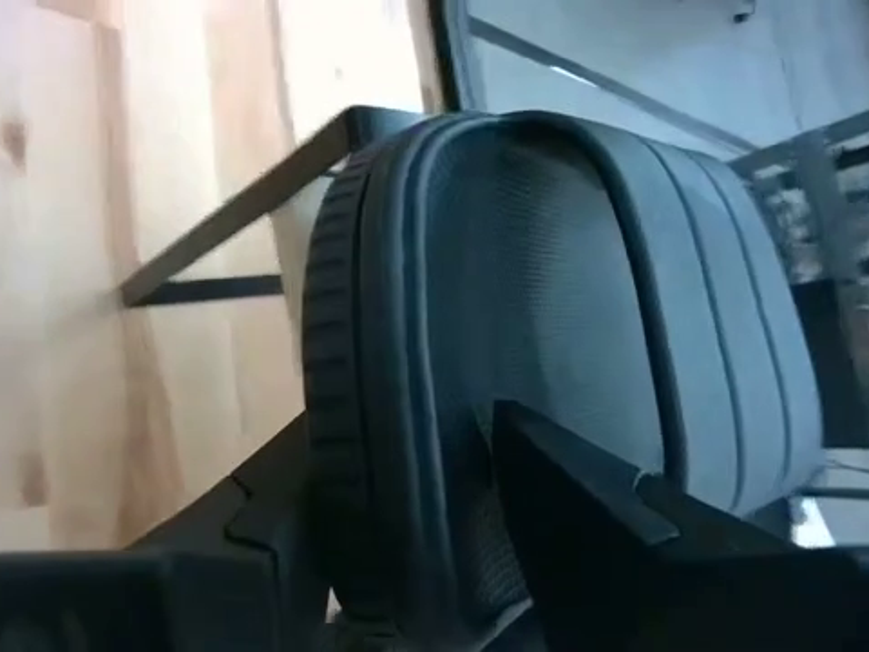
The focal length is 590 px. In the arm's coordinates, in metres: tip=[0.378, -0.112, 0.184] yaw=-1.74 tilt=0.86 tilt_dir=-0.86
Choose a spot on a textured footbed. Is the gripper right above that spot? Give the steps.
Textured footbed: pixel (545, 268)
Going straight down, the gripper lands at: (135, 454)
Error right in the image ≈ 0.013 m
Error up in the image ≈ 0.029 m
Image right, in the arm's axes = (cos(yaw), sin(yaw)) = (cos(-1.74), sin(-1.74)) = (-0.168, -0.986)
Image up, in the arm's axes = (-sin(yaw), cos(yaw)) = (0.986, -0.168)
Move = error right × image right + error up × image up = 0.013 × (-0.168, -0.986) + 0.029 × (0.986, -0.168) = (0.026, -0.018) m
New position = tip + move = (0.378, -0.112) + (0.026, -0.018) = (0.404, -0.130) m
Length of the move = √(0.026² + (-0.018)²) = 0.032 m
Lined up (within 0.02 m)? 0.032 ≥ 0.02, so no
